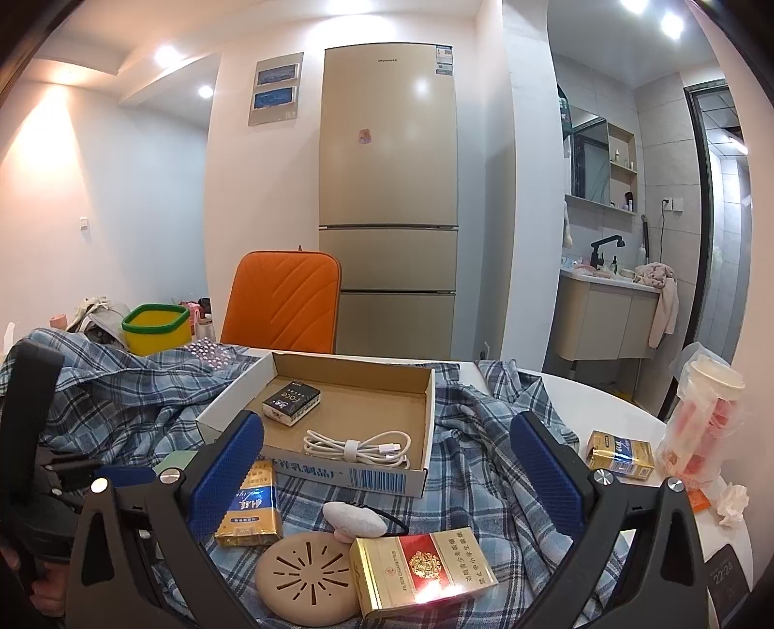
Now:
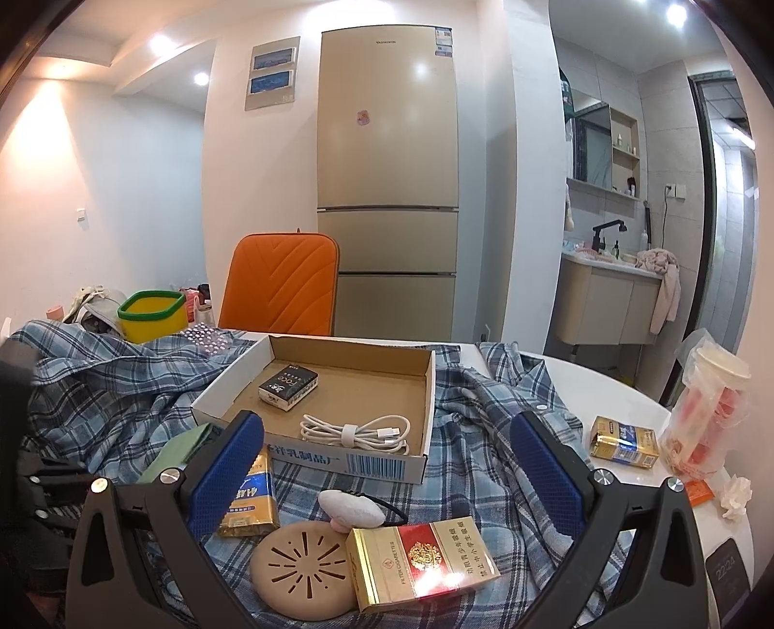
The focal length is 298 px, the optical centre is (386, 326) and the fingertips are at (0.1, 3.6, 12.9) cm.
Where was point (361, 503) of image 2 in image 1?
[364, 514]
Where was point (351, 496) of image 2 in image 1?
[355, 507]
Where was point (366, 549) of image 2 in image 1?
[369, 558]
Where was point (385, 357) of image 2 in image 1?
[386, 375]
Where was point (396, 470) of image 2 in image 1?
[397, 484]
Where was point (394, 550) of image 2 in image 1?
[396, 559]
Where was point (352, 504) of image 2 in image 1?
[355, 515]
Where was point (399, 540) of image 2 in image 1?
[400, 549]
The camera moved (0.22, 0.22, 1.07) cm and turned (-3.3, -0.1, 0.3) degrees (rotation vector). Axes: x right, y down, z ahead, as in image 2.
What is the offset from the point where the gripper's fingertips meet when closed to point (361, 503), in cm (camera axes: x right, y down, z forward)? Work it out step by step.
In image 1: (364, 514)
Lens distortion: too large to triangulate
Depth by eye ~ 16.2 cm
Right of the camera ~ -1.6 cm
Down from the camera ~ 11.0 cm
From the fingertips = (right, down, depth) - fingertips = (-1.6, 11.0, 16.2) - (0.1, 3.6, 12.9) = (-1.7, 7.4, 3.3) cm
Is that point where the fingertips would close? no
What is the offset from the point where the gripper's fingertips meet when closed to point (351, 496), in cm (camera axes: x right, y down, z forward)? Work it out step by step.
In image 1: (355, 507)
Lens distortion: too large to triangulate
Depth by eye ~ 16.7 cm
Right of the camera ~ -2.2 cm
Down from the camera ~ 10.9 cm
From the fingertips = (right, down, depth) - fingertips = (-2.2, 10.9, 16.7) - (0.1, 3.6, 12.9) = (-2.3, 7.3, 3.8) cm
Is that point where the fingertips would close? no
